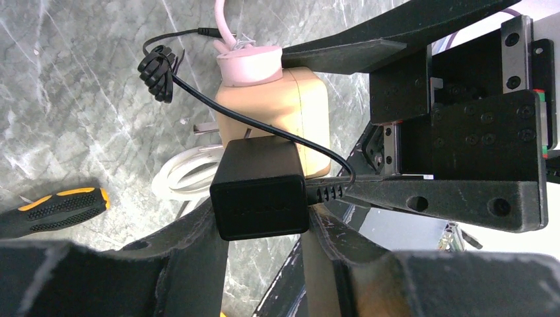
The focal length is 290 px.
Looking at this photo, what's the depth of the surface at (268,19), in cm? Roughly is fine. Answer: 30 cm
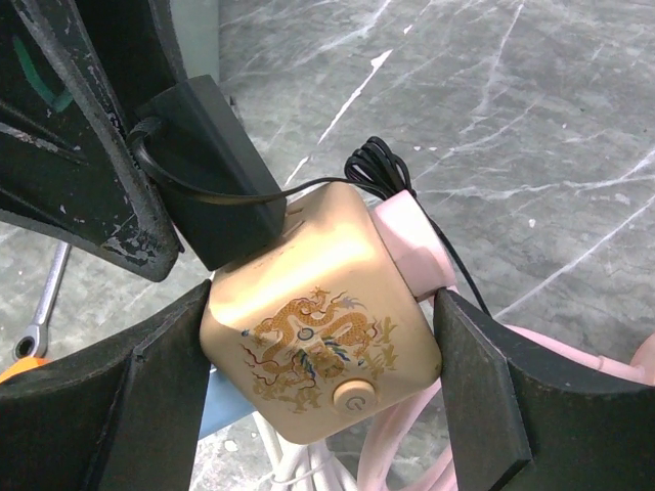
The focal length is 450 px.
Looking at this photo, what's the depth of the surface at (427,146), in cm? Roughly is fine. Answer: 31 cm
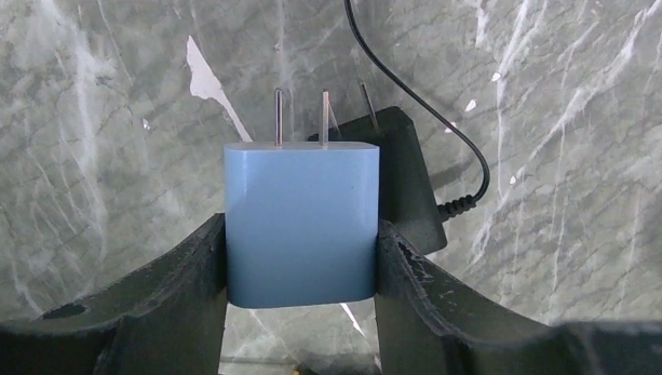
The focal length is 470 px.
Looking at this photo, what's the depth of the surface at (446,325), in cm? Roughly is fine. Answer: 7 cm
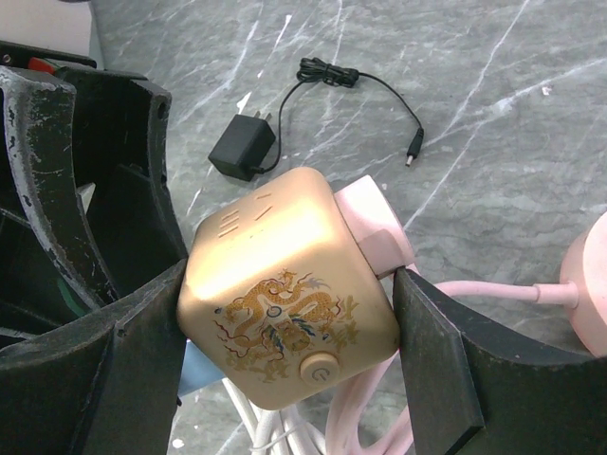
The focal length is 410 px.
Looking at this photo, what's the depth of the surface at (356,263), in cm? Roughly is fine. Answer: 12 cm
